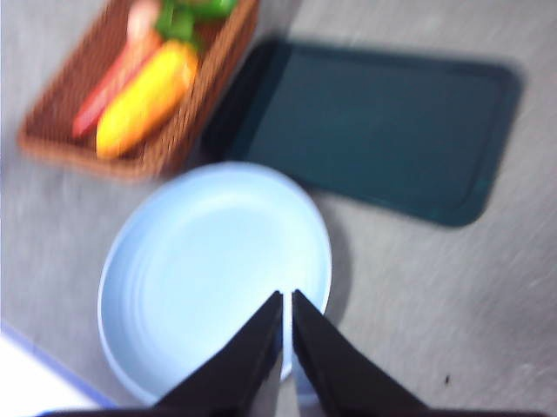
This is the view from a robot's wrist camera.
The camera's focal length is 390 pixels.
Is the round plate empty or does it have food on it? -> It's empty.
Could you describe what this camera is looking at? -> A pale blue round plate and a dark rectangular tray sit on a mottled grey surface. In the upper left there is a brown basket with colourful items that look like vegetables, including a yellow one. Dark gripper fingers show at the bottom edge, and the picture is slightly blurry.
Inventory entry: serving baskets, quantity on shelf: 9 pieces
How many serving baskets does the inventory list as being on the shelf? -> The inventory lists 9 pieces.
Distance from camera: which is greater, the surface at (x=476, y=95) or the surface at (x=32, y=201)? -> The surface at (x=32, y=201).
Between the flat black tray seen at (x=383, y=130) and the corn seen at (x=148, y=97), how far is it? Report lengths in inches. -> 8.8 inches.
